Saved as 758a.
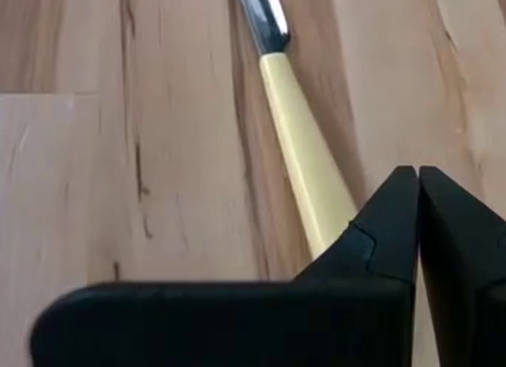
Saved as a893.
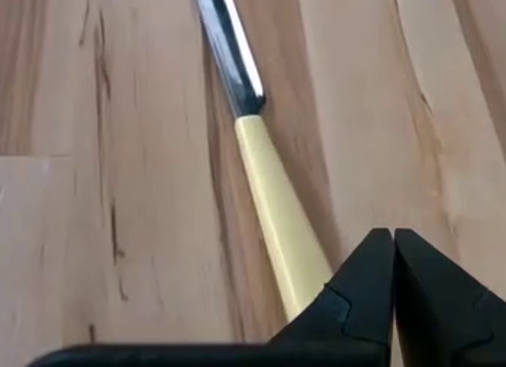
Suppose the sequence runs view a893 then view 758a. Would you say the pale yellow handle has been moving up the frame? yes
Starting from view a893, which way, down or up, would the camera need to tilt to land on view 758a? down
